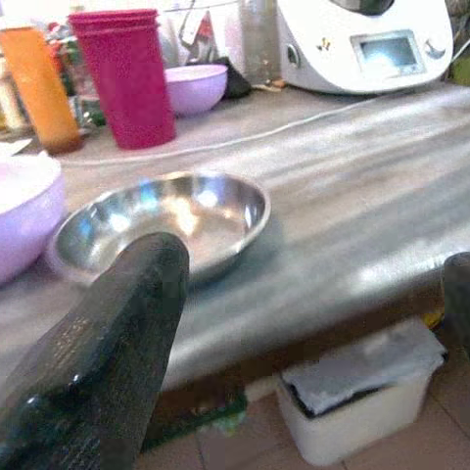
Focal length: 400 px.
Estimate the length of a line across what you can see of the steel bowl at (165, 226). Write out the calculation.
Real size ≈ 15.0 cm
Opposite edges: (58, 228), (263, 226)
Size in the image = √((263 − 58)² + (228 − 226)²) = 205 px
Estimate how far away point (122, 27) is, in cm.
45.5
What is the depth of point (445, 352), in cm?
78.3
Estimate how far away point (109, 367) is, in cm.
6.1
